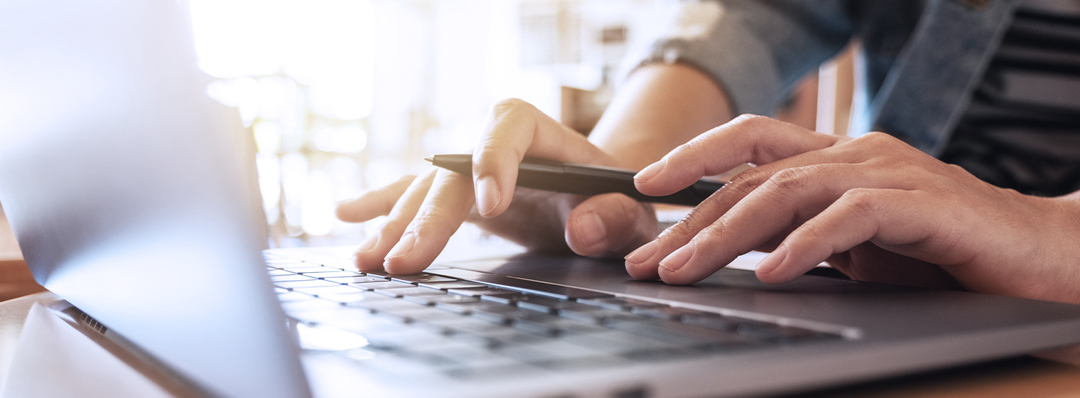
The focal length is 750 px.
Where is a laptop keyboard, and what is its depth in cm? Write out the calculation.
Position in the image: (504, 320)
Endpoints: (280, 298), (841, 337)
Size in the image = √((841 - 280)² + (337 - 298)²) = 562 px
Physical size ≈ 22.0 cm
Depth = focal length · physical size / size in the image = 750 · 22.0 / 562 = 29.4 cm
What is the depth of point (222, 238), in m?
0.241
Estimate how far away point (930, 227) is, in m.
0.407
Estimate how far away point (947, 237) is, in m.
0.411
